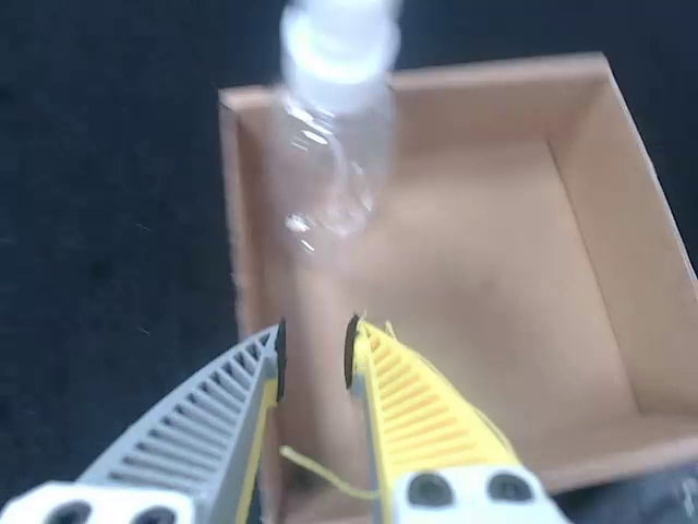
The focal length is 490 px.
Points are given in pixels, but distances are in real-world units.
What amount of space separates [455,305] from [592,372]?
0.064m

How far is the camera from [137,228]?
217 millimetres

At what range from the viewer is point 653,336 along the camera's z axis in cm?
19.7

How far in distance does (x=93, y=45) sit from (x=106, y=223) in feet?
0.313

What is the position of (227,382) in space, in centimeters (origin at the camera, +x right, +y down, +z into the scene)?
(-2.2, 2.6, 10.2)

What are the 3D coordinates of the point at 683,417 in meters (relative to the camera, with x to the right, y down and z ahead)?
(0.131, 0.061, 0.187)

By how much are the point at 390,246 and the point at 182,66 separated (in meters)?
0.135

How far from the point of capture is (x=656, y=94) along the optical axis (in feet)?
0.838

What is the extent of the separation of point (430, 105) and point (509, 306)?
9.4 centimetres

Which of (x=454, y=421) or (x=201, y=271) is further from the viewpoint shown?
(x=201, y=271)

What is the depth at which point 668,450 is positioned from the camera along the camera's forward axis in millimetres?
164

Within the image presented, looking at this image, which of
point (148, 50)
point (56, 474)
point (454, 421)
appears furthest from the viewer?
point (148, 50)

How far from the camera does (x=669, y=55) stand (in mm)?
263

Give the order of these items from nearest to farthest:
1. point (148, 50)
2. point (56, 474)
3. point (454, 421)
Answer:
point (454, 421) → point (56, 474) → point (148, 50)

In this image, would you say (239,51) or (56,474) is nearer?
(56,474)

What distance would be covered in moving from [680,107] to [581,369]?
149 millimetres

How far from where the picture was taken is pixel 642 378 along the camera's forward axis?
0.206 metres

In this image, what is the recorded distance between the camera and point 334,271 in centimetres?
22.0

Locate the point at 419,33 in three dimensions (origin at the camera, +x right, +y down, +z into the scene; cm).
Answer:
(4.3, -11.5, 25.8)

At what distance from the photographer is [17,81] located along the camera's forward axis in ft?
0.777

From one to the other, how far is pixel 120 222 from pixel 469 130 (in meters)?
0.160

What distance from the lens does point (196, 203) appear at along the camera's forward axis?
222 millimetres
